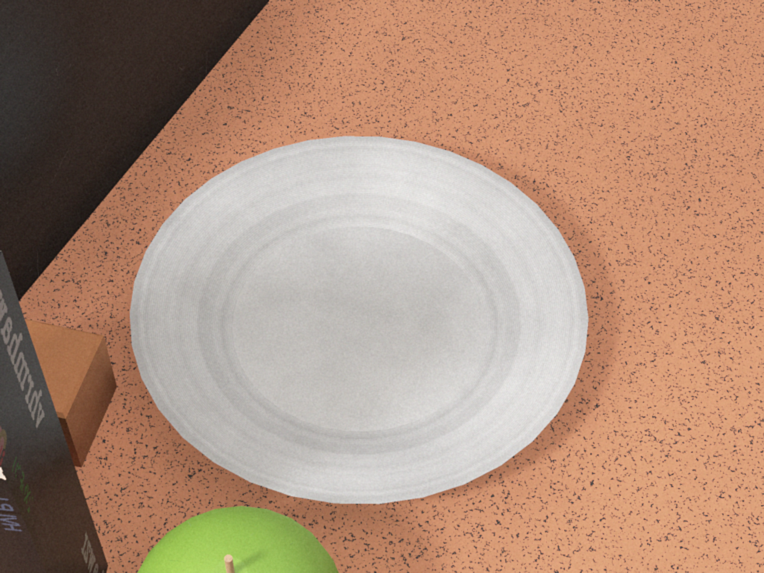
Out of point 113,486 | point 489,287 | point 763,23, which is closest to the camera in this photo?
point 113,486

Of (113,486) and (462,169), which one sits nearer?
(113,486)

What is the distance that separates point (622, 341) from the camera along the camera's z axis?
533mm

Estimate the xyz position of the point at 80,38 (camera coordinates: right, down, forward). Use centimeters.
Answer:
(-11.9, -9.8, 50.9)

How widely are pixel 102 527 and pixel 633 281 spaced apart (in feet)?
0.797

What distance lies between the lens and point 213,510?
42.2 cm

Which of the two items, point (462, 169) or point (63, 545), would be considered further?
point (462, 169)

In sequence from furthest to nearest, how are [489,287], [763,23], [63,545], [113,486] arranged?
[763,23], [489,287], [113,486], [63,545]

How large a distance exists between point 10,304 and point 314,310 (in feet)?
0.698

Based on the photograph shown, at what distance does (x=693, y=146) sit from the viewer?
23.72 inches

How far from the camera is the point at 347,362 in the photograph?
1.702ft

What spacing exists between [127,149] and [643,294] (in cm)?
23.7

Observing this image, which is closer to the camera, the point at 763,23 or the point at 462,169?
the point at 462,169

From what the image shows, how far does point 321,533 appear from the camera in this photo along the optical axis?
47.7 cm

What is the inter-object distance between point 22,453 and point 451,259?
0.244 meters

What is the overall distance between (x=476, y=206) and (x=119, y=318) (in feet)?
0.524

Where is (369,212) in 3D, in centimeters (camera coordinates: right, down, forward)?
(-0.5, -3.3, 56.5)

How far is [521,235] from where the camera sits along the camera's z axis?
54.7 cm

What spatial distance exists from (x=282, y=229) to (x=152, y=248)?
0.191 feet

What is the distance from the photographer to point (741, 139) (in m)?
0.606

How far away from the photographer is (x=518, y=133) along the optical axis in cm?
60.5

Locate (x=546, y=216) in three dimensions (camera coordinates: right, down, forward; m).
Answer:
(0.070, -0.030, 0.548)

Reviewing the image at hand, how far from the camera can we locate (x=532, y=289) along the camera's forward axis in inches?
20.98
